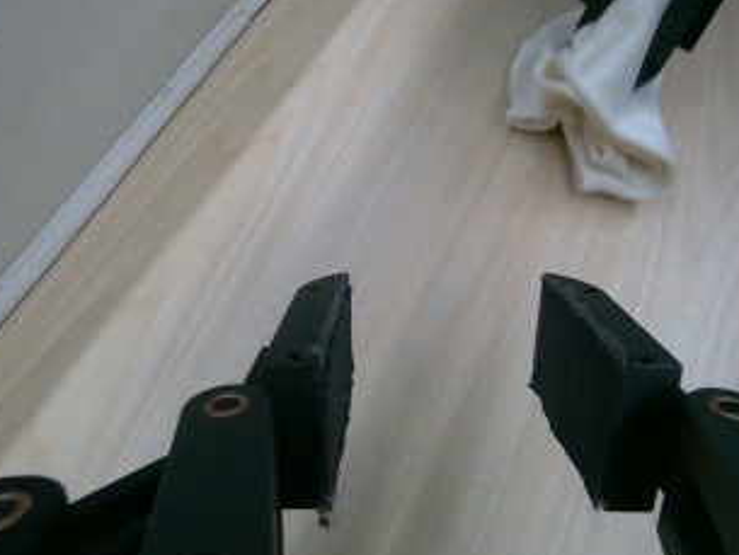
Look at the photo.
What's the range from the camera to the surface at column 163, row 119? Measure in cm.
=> 22.0
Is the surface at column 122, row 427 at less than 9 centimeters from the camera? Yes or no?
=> No
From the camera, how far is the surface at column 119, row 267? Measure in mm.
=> 198
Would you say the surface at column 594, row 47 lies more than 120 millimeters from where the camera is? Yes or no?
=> Yes
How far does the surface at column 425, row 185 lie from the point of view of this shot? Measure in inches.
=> 8.0
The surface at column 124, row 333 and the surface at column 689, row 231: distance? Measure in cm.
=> 20.7
